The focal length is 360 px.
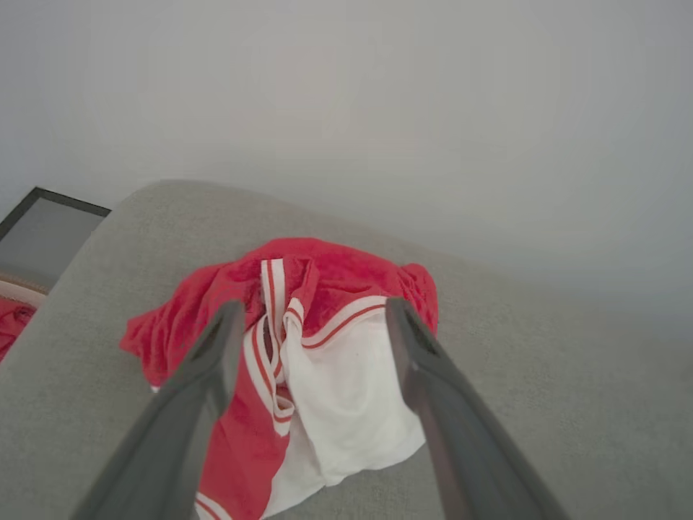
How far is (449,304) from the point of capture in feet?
1.168

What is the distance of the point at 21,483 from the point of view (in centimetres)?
20.9

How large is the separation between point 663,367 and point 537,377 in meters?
0.173

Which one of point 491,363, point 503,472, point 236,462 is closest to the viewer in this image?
point 503,472

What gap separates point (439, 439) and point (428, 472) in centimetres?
23.7

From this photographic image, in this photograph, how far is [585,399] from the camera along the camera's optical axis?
0.334 m

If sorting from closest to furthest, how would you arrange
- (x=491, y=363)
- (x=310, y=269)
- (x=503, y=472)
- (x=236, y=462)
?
(x=503, y=472)
(x=236, y=462)
(x=310, y=269)
(x=491, y=363)

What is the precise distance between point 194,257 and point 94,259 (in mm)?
89

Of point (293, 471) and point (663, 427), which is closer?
point (293, 471)

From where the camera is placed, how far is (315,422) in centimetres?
20.8

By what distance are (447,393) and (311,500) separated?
216mm

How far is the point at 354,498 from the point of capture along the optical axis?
0.243 m

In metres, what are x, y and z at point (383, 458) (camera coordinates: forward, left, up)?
(0.227, -0.023, -0.125)

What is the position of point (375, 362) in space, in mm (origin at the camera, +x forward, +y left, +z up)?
(224, -17, -64)

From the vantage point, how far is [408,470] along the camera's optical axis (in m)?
0.262

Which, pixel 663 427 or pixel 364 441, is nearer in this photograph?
pixel 364 441

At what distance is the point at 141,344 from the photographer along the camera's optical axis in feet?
0.754

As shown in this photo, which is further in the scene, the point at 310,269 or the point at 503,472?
the point at 310,269

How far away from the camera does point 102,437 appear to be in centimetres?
23.0

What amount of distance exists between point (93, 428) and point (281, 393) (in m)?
0.144

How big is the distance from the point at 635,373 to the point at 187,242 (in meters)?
0.468

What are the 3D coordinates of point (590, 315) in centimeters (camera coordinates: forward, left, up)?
(40.3, -26.8, -6.1)

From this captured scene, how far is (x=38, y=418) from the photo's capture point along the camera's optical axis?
229 mm
